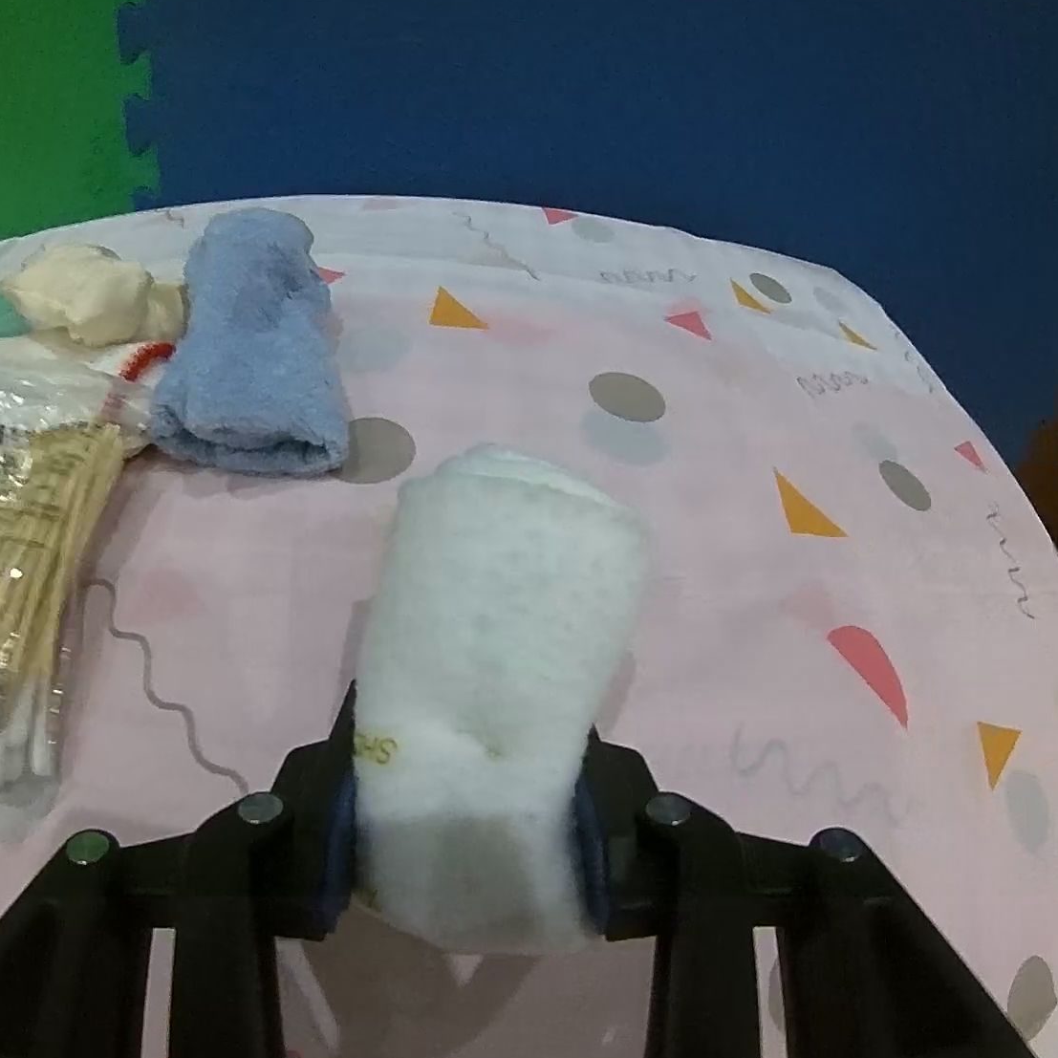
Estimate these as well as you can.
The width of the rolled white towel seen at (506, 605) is 4.0 centimetres.
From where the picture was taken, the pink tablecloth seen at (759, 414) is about 22.6 centimetres away.
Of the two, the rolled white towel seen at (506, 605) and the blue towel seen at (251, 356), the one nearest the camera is the rolled white towel.
